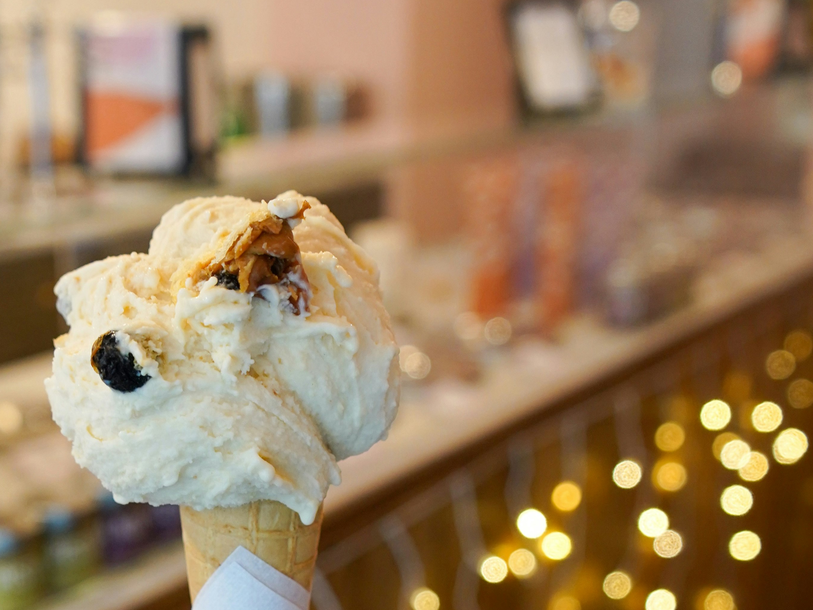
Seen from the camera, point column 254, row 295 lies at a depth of fifty-six centimetres.
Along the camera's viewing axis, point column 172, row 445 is fifty-seven centimetres out.
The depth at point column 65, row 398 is fifty-nine centimetres.
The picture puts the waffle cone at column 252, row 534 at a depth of fifty-nine centimetres.
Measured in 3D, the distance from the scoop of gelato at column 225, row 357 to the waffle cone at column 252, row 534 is six centimetres.
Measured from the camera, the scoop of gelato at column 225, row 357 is fifty-six centimetres away.
